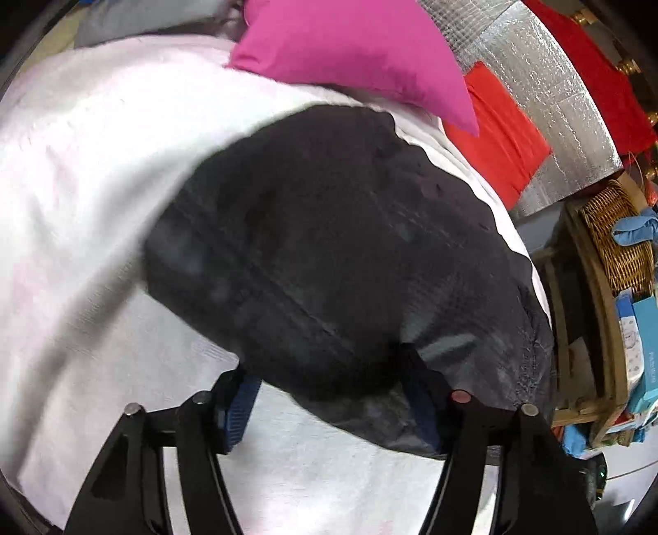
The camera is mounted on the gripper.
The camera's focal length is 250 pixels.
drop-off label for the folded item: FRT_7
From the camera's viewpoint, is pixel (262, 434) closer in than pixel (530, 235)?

yes

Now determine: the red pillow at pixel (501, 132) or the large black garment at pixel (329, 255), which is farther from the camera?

the red pillow

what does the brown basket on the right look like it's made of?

It looks like woven wicker.

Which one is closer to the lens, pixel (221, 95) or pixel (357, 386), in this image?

pixel (357, 386)

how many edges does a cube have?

12 edges

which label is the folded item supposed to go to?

FRT_7

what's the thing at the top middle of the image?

It's a magenta pillow.

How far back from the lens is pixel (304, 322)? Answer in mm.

about 102 millimetres

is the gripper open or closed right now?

The gripper is open, with its two jaws spread apart.

